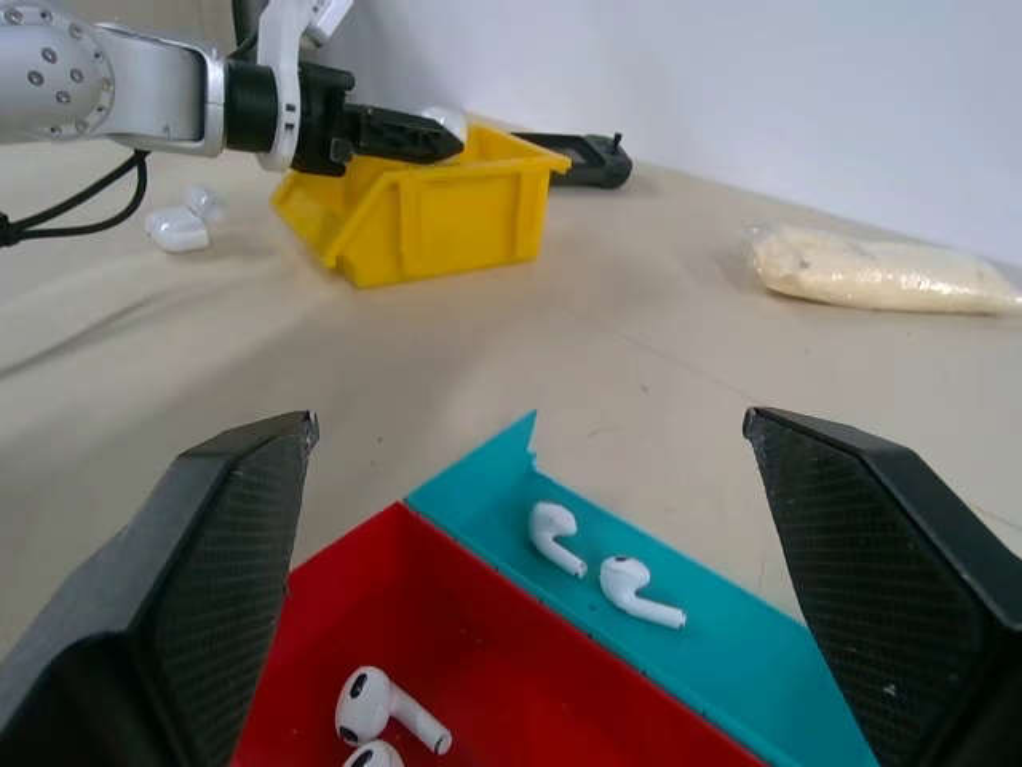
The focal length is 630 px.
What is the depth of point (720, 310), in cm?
44.0
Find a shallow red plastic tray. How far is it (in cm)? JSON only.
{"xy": [395, 598], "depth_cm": 21.4}
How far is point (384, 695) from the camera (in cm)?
17.5
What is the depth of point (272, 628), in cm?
8.2
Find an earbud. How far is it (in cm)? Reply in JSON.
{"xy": [623, 574], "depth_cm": 22.1}
